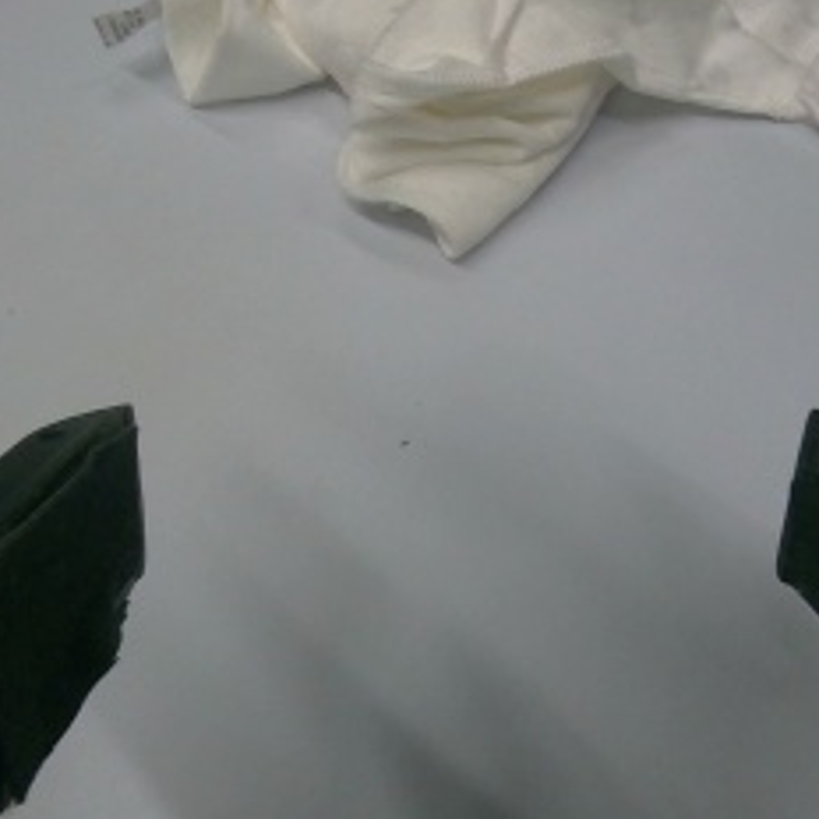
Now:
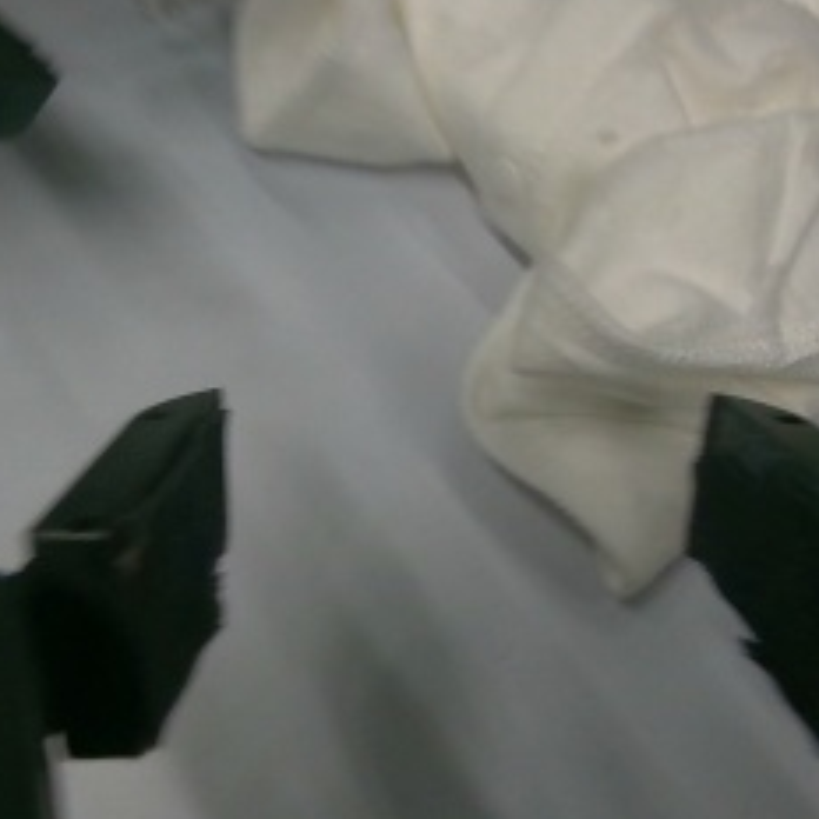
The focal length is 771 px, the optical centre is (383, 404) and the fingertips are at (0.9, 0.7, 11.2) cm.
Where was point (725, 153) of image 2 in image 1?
out of view
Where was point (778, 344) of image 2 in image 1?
[501, 74]
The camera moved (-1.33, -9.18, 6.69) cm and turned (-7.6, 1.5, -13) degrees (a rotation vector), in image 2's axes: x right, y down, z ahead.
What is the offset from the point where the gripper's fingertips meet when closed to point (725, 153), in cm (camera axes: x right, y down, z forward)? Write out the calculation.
In image 1: out of view, so can't triangulate
Estimated depth: about 12.7 cm
Right of the camera = (x - centre x) * depth / focal length = (725 - 383) * 12.7 / 771 = 5.6 cm
Down from the camera = (y - centre y) * depth / focal length = (153 - 404) * 12.7 / 771 = -4.1 cm
Offset = (right, down, depth) - fingertips = (5.6, -4.1, 12.7) - (0.9, 0.7, 11.2) = (4.7, -4.8, 1.5) cm
Would the fingertips close on that exact spot? no
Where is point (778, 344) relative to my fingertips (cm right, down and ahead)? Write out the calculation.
In image 1: (501, 74)
Lens distortion: small
Corrected for the turn = (501, 74) rotated by (7.6, -1.5, 13) degrees = (575, -16)
Shift in y = -16 - 344 = -360 px
Pixels from centre = -16 - 404 = -420 px
Depth = (focal length * move down - pixels from centre * move ahead) / shift = (771 * (-9.18) - (-420) * 6.69) / (-360) = (-7077.78 - (-2809.8)) / (-360) = -4267.98 / (-360) = 11.9 cm
Right of the camera = (x - centre x) * depth / focal length = (778 - 383) * 11.9 / 771 = 6.1 cm
Down from the camera = (y - centre y) * depth / focal length = (344 - 404) * 11.9 / 771 = -0.9 cm
Offset = (right, down, depth) - fingertips = (6.1, -0.9, 11.9) - (0.9, 0.7, 11.2) = (5.2, -1.6, 0.7) cm
Would the fingertips close on that exact spot? no
